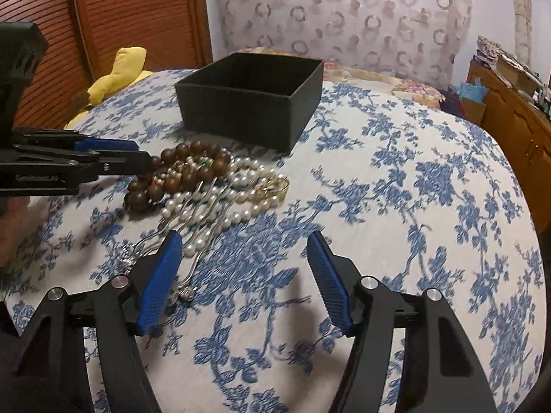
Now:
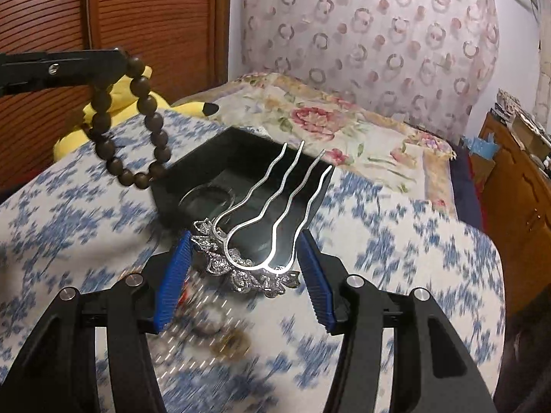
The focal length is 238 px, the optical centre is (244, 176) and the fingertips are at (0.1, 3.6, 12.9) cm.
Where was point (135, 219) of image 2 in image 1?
[160, 132]
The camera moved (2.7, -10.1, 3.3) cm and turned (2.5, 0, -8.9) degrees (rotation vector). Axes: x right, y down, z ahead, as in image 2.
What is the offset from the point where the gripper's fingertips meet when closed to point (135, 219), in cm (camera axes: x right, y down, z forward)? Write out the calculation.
Match in image 1: (160, 132)
Lens distortion: too large to triangulate
Depth ≈ 23.5 cm
Right of the camera ≈ -11.9 cm
Down from the camera ≈ 4.7 cm
Offset = (right, down, depth) - fingertips = (-11.9, 4.7, 23.5) - (0.1, 3.6, 12.9) = (-12.0, 1.1, 10.6) cm
Would closing now pinch that exact spot? no
